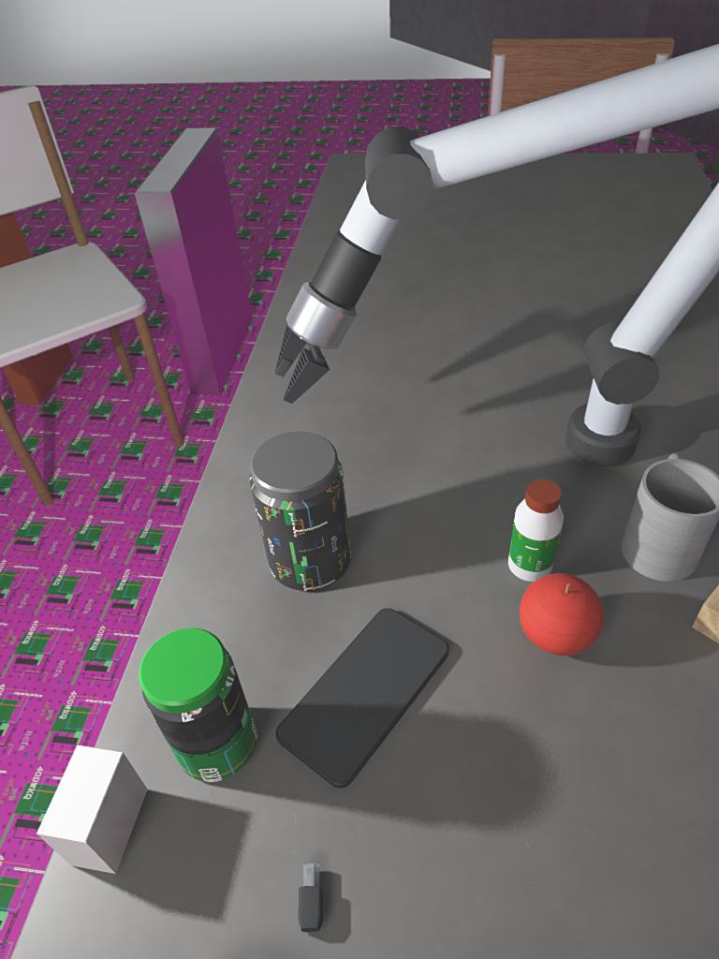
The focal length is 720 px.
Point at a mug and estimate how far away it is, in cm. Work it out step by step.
Location: (665, 530)
Edge pixels: (653, 579), (692, 461)
Span in the image = √((692 − 653)² + (579 − 461)²) = 124 px
True span ≈ 11.6 cm
Distance from the camera = focal length × true span ÷ span in the image = 720 × 11.6 ÷ 124 = 67.4 cm
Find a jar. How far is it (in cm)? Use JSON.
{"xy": [301, 509], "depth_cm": 61.0}
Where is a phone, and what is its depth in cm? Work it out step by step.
Location: (361, 697)
Edge pixels: (306, 764), (415, 623)
Span in the image = √((415 − 306)² + (764 − 623)²) = 178 px
True span ≈ 15.7 cm
Distance from the camera = focal length × true span ÷ span in the image = 720 × 15.7 ÷ 178 = 63.5 cm
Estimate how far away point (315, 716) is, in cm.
59.8
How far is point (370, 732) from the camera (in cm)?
58.6
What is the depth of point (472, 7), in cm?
412.2
